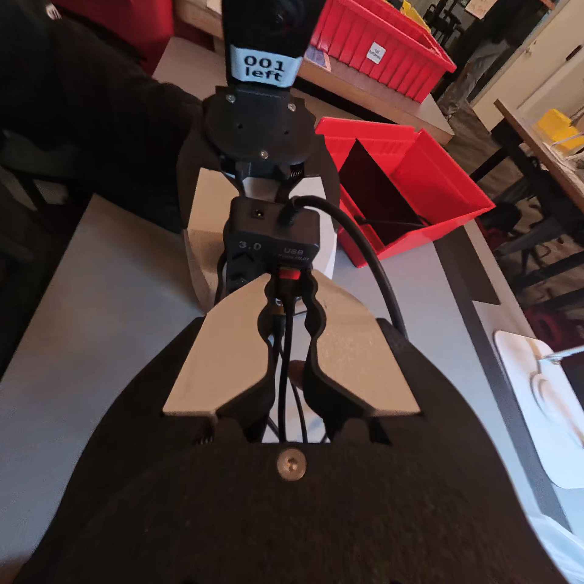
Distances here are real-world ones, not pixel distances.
What's the length of the vector from pixel <578, 234> to pixel <84, 210>?
About 208cm.
Of the two, pixel <158, 8> and pixel <84, 210>, which one is farther back?
Pixel <158, 8>.
Along the viewing direction, how far away is pixel <187, 25>?
About 52cm.
Which one is farther, camera-wise: pixel <511, 110> or pixel <578, 234>?
Pixel <511, 110>.
Give me the range from the camera to pixel <525, 209>.
About 282cm.
